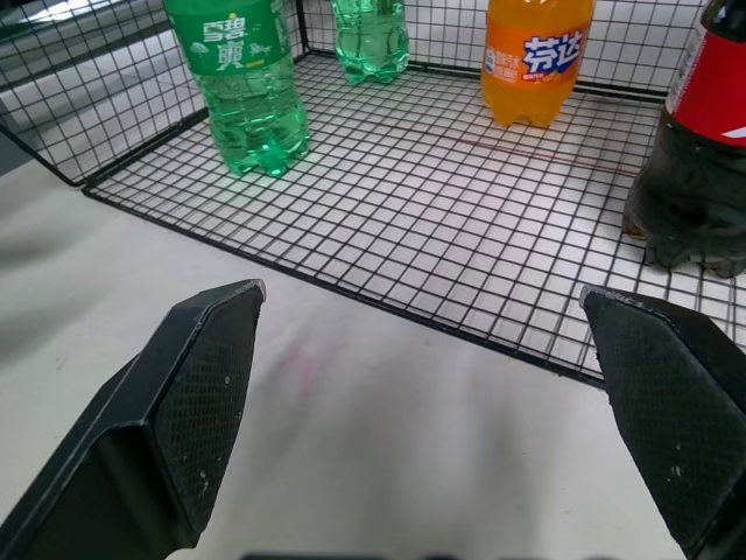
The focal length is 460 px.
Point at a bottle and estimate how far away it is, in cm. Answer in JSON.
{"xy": [234, 41], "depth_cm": 24.1}
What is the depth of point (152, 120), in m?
0.366
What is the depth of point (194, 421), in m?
0.069
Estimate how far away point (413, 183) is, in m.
0.274
